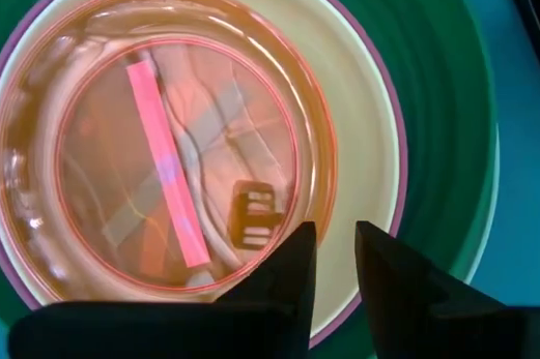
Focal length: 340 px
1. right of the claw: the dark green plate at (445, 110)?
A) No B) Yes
B)
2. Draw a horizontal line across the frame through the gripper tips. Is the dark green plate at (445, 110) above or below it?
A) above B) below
A)
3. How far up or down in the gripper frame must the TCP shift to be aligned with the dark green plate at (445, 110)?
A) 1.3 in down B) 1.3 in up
B)
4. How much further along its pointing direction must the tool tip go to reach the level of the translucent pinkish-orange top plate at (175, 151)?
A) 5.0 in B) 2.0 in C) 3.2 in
B)
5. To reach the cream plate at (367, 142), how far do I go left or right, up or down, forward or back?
0.7 in to the right, 0.8 in up, 1.7 in forward
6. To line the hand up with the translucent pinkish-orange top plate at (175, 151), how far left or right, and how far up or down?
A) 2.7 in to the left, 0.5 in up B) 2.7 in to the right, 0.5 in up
A)
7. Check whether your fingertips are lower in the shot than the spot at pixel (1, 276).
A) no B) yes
A)
